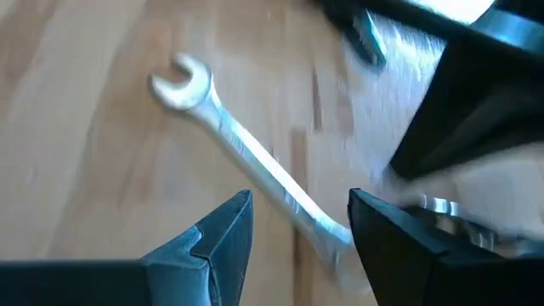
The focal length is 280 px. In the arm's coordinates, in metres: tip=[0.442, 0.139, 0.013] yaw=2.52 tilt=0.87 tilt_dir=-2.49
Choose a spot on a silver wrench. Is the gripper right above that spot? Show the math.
Silver wrench: at (189, 97)
Spot straight below the gripper: (282, 214)
Gap right in the image ≈ -0.049 m
Gap up in the image ≈ 0.055 m
Image right, in the arm's axes = (cos(yaw), sin(yaw)) = (cos(2.52), sin(2.52)) = (-0.813, 0.582)
Image up, in the arm's axes = (-sin(yaw), cos(yaw)) = (-0.582, -0.813)
Move = gap right × image right + gap up × image up = -0.049 × (-0.813, 0.582) + 0.055 × (-0.582, -0.813) = (0.008, -0.073) m
Goal = tip + move = (0.442, 0.139) + (0.008, -0.073) = (0.450, 0.066) m
Distance to move = √(0.008² + (-0.073)²) = 0.073 m
Lined up (within 0.02 m)? 0.073 ≥ 0.02, so no
